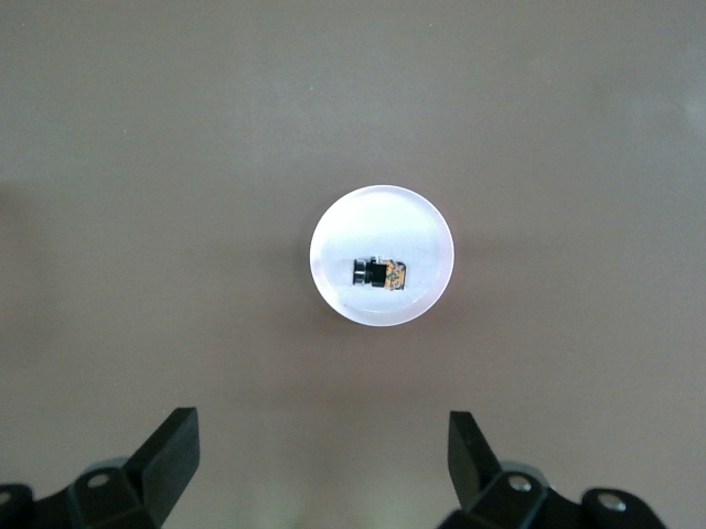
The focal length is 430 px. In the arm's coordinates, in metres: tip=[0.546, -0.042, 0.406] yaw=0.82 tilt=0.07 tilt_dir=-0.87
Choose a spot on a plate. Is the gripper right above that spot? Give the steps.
Plate: at (378, 220)
Going straight down, the gripper lands at: (347, 254)
Error right in the picture: about 0.042 m
Error up in the picture: about 0.045 m
Picture right, in the arm's axes = (cos(yaw), sin(yaw)) = (cos(0.82), sin(0.82)) = (0.682, 0.731)
Picture up, in the arm's axes = (-sin(yaw), cos(yaw)) = (-0.731, 0.682)
Move = error right * picture right + error up * picture up = 0.042 * (0.682, 0.731) + 0.045 * (-0.731, 0.682) = (-0.004, 0.061) m
Goal = tip + move = (0.546, -0.042) + (-0.004, 0.061) = (0.542, 0.019) m
Distance to move = sqrt((-0.004)^2 + 0.061^2) = 0.061 m
Lined up (within 0.02 m)? 0.061 >= 0.02, so no
